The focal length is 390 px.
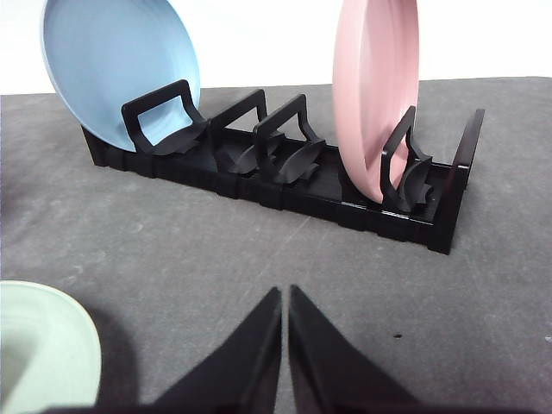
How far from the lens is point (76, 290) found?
0.973 ft

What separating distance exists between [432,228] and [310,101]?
0.374 metres

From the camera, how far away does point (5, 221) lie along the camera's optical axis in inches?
14.85

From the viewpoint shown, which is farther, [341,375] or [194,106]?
[194,106]

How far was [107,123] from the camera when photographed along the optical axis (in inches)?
16.92

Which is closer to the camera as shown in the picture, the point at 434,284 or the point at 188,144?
the point at 434,284

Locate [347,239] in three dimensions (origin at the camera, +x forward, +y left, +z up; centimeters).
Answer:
(33.3, -5.4, -2.9)

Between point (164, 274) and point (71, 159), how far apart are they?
0.273 m

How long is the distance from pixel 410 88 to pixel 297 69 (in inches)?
12.54

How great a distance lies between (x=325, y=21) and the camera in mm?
645

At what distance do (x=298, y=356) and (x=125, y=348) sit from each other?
0.654 ft

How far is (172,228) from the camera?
1.171 feet

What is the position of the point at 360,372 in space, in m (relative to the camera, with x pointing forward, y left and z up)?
(0.076, -0.015, -0.032)

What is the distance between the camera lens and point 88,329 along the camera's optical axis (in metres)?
0.237

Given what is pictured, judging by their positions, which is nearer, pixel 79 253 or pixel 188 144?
pixel 79 253

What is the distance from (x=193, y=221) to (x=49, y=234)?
13.0 centimetres

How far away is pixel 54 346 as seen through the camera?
0.247 metres

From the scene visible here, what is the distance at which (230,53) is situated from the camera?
0.678m

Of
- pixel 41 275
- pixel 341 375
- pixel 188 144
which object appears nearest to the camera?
pixel 341 375

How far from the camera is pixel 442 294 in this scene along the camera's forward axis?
27.7cm

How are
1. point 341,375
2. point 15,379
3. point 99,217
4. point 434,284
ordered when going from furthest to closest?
point 99,217
point 434,284
point 15,379
point 341,375

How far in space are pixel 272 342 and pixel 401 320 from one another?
19.3 cm

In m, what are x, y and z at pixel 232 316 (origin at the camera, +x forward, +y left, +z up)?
(0.269, 0.035, -0.076)
